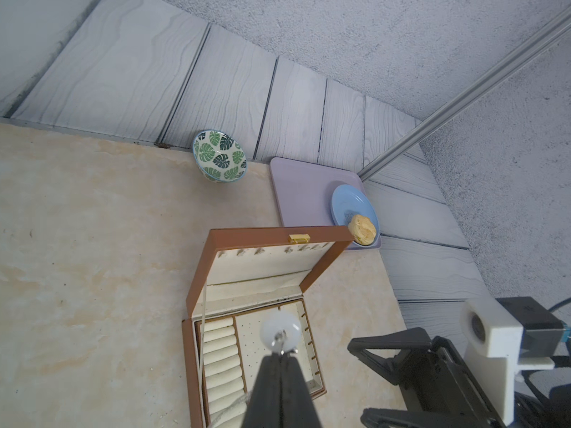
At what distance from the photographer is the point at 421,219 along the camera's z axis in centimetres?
74.8

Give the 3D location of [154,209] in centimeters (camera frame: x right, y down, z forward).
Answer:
(-25.2, -0.6, 44.6)

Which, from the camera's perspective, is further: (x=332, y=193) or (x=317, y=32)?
(x=332, y=193)

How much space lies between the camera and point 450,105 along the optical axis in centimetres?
69.0

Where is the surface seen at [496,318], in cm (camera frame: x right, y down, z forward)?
(14.1, 6.6, 16.6)

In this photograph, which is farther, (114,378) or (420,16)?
(420,16)

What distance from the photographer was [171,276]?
16.32 inches

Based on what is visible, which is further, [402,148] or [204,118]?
[402,148]

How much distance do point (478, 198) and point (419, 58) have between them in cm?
37.3

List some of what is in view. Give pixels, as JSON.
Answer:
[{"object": "small white disc", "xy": [278, 326]}]

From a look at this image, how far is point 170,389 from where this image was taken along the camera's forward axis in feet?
1.144

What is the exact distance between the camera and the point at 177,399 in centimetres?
34.8

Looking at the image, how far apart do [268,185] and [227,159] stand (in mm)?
126

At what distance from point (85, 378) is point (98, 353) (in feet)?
0.094

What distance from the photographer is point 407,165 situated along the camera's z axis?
0.779 meters

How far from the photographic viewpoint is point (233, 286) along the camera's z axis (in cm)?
37.5

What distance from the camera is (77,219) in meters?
0.371

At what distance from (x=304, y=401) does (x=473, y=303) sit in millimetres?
178
